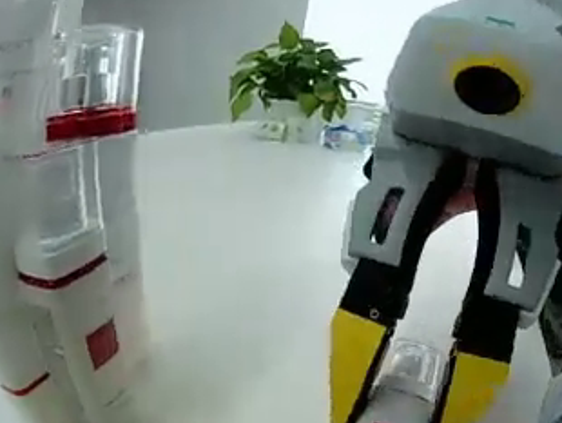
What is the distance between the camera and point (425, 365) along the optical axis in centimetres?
15.1

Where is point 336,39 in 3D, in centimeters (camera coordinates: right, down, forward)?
(31.8, -118.7, 239.7)

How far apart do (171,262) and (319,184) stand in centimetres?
34.6

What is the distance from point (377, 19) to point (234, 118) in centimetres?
152.8

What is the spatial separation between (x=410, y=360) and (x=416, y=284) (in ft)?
0.504

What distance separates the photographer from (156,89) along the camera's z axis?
2.832 meters

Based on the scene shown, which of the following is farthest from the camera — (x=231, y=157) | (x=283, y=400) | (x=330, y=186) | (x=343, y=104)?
(x=343, y=104)

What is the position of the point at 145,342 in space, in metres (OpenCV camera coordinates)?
(-0.076, 0.067, 0.194)

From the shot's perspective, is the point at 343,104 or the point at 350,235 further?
the point at 343,104

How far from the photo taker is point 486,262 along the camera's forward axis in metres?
0.134

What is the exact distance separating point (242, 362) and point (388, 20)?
2.554 meters

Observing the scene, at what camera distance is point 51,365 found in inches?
4.87

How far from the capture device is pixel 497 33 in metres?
0.103

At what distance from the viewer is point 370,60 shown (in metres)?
2.357

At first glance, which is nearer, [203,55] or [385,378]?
[385,378]

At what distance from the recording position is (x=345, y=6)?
231.1 cm

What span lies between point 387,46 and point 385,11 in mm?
252

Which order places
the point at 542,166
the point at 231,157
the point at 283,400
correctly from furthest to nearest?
the point at 231,157
the point at 283,400
the point at 542,166

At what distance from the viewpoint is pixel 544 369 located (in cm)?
19.3

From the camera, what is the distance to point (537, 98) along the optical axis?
10.7 cm

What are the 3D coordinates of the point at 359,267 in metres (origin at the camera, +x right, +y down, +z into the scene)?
(0.031, 0.022, 0.146)

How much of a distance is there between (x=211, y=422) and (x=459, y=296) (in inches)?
8.74
